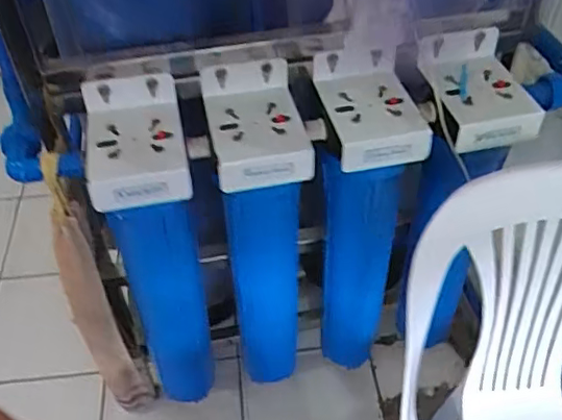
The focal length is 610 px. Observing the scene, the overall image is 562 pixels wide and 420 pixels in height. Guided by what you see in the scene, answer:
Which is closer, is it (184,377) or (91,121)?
(91,121)

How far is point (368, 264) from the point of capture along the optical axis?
0.990 meters

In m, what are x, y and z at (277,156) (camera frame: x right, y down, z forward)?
(-0.004, -0.061, 0.708)

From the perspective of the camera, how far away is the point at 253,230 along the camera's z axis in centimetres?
100.4

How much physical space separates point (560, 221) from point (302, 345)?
761 millimetres

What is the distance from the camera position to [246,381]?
1310 millimetres

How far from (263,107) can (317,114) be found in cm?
7.5

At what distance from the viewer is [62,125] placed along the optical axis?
0.790m

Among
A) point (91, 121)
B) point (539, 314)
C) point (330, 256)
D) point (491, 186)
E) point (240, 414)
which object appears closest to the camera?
point (491, 186)

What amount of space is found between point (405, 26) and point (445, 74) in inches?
4.04

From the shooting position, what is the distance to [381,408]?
133.7 cm

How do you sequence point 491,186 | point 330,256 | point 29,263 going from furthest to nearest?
point 29,263
point 330,256
point 491,186

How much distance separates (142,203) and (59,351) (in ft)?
3.161

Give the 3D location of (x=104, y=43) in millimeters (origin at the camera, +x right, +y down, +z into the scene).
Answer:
(-216, -205, 753)

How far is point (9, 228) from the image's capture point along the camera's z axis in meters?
1.685

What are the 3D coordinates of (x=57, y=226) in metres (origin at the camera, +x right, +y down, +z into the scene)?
(-0.287, 0.021, 0.788)

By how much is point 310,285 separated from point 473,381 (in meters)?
0.569

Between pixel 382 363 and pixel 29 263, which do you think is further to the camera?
pixel 29 263

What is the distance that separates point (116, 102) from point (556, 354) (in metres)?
0.702

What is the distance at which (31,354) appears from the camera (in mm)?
1538

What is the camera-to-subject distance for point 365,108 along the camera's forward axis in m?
0.761

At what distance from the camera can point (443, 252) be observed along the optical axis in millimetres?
729

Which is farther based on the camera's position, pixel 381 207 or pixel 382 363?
pixel 382 363
